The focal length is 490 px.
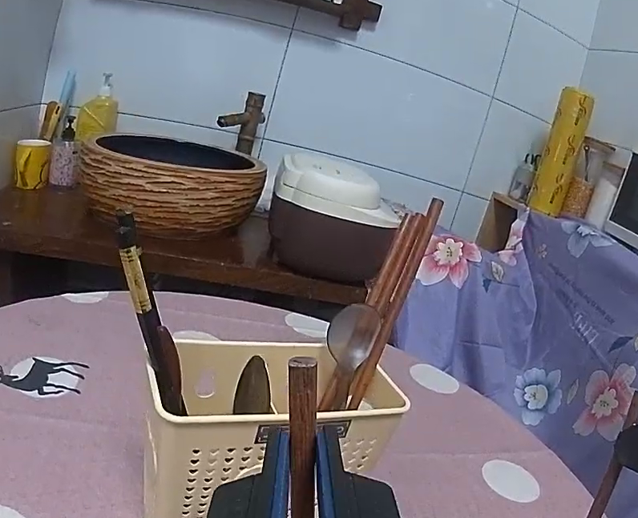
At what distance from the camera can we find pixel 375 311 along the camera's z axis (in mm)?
314

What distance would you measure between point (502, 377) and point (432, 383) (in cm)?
35.1

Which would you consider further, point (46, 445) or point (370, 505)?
point (46, 445)

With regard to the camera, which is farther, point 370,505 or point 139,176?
point 139,176

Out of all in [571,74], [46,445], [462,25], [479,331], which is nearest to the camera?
[46,445]

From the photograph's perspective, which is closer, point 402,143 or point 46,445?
point 46,445

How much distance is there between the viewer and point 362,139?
1.301 meters

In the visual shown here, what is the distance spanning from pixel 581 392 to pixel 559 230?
16.37 inches

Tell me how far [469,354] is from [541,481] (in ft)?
1.471

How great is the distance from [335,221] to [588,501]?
1.891ft

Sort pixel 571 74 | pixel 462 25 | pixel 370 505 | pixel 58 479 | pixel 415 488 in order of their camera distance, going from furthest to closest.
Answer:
pixel 571 74
pixel 462 25
pixel 415 488
pixel 58 479
pixel 370 505

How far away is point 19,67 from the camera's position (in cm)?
87.8

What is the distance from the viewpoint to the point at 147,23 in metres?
1.079

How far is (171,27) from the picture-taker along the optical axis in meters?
1.096

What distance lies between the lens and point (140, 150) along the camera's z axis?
1071 mm

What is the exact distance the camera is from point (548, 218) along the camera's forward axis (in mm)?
1161

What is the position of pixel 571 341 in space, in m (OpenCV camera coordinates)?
(0.562, 0.169, 0.977)

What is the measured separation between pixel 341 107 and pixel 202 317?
0.813m

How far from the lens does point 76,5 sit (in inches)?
39.95

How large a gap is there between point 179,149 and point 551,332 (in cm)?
96.8

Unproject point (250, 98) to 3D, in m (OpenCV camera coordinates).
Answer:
(-0.159, -0.384, 1.122)

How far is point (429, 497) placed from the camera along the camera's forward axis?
41.4 centimetres

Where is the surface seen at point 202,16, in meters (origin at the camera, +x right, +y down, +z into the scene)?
(-0.283, -0.615, 1.103)
